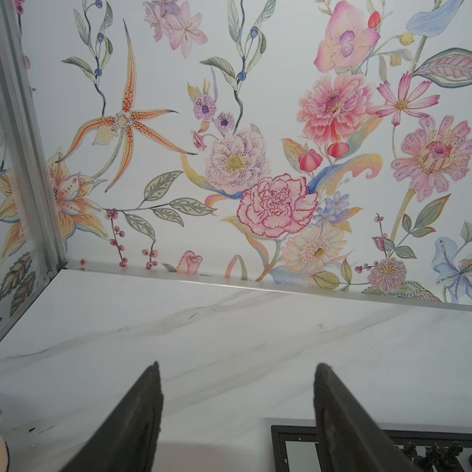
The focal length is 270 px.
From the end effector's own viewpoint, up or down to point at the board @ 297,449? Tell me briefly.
It has to go down to point at the board @ 297,449.

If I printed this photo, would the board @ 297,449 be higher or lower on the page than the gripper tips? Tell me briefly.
In the photo, the board @ 297,449 appears lower than the gripper tips.

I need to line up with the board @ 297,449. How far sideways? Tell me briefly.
That's 7.1 cm to the right.

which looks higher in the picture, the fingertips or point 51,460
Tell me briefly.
In the picture, the fingertips appear higher than point 51,460.

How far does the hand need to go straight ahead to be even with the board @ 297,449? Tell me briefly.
It's 10.5 cm.

